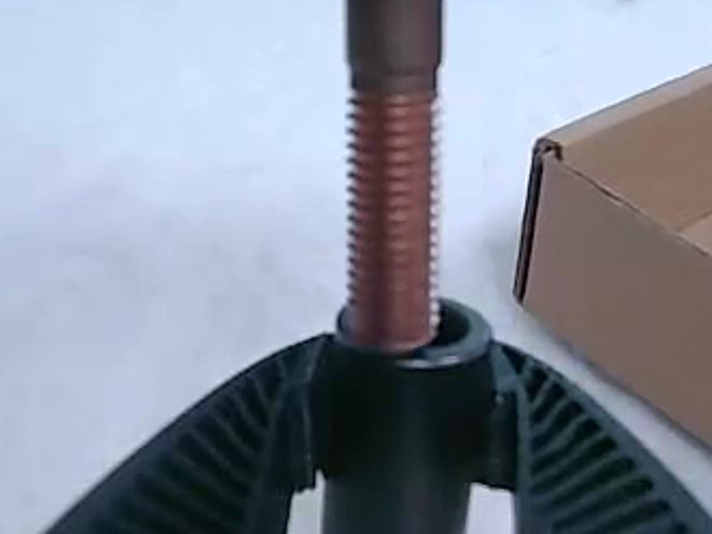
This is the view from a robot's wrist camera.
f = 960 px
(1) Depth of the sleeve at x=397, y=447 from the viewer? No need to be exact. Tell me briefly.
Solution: Estimated at 112 millimeters.
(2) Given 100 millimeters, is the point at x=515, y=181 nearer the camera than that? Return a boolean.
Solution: False
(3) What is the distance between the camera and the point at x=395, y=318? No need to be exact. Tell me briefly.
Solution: Close to 110 millimeters.
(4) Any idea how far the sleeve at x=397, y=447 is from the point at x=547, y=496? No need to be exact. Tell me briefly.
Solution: Roughly 21 millimeters in a straight line.
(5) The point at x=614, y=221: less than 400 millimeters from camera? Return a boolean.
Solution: True
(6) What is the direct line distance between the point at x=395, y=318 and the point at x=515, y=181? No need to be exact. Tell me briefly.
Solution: Approximately 158 millimeters.
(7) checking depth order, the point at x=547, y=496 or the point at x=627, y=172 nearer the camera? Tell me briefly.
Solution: The point at x=547, y=496, by the look of it.
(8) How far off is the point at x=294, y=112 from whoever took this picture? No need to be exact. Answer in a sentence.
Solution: It's roughly 290 millimeters from the lens.
